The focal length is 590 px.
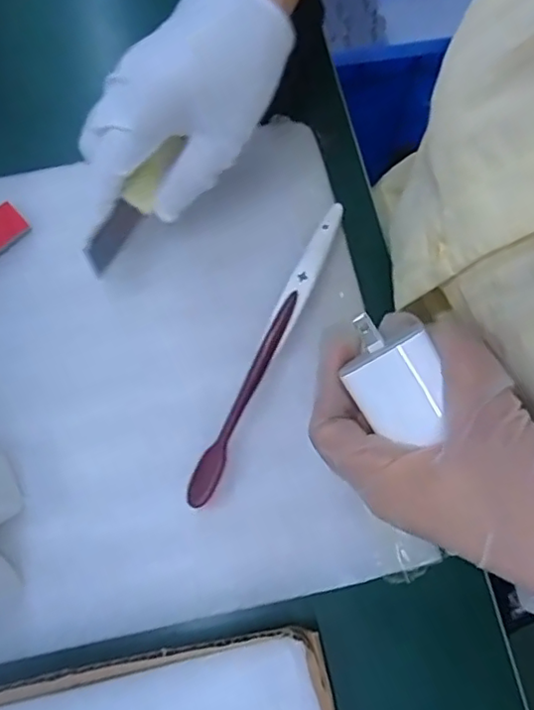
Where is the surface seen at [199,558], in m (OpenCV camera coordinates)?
(-0.036, 0.103, 0.293)

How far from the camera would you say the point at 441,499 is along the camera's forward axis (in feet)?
0.765

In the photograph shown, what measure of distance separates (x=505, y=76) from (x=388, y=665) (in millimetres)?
268

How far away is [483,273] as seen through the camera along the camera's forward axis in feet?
0.848

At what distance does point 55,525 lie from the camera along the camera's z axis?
0.295 m

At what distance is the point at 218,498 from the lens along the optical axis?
0.991 feet

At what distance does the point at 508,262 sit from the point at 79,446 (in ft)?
0.740

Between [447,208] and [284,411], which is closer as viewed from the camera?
[447,208]

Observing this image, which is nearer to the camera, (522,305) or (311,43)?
(522,305)

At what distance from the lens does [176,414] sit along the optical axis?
31.5 cm

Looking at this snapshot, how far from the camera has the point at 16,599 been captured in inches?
11.21

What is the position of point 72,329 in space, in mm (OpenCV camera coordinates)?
(-113, -14, 329)

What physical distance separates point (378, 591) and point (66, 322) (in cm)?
22.1

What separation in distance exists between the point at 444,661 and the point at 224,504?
13.2cm

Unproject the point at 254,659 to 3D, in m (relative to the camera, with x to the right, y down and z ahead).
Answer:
(-0.007, 0.146, 0.281)

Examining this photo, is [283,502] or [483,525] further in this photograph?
[283,502]

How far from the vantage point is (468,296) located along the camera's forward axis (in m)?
0.272

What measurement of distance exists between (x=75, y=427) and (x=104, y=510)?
0.048 m

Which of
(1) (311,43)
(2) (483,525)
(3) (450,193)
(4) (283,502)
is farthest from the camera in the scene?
(1) (311,43)

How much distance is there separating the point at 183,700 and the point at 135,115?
11.15 inches

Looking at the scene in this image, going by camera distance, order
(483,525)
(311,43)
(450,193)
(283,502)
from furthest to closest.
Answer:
(311,43) > (283,502) > (450,193) > (483,525)

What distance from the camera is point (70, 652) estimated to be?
28.0 centimetres

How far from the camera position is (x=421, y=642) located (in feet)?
0.973
